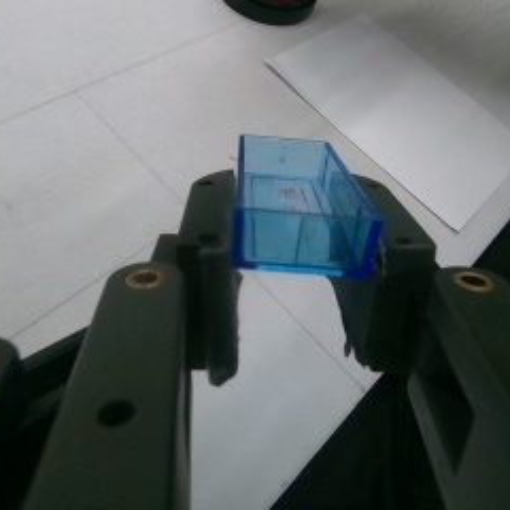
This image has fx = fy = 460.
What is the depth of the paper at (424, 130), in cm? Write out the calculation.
Actual size: about 14.8 cm
Edges: (315, 36), (493, 190)
Size in the image = sqrt((493 - 315)^2 + (190 - 36)^2) = 235 px
Depth = focal length * actual size / size in the image = 460 * 14.8 / 235 = 29.0 cm
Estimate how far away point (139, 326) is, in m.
0.068
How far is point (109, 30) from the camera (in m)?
0.258
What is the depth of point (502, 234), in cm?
26.1
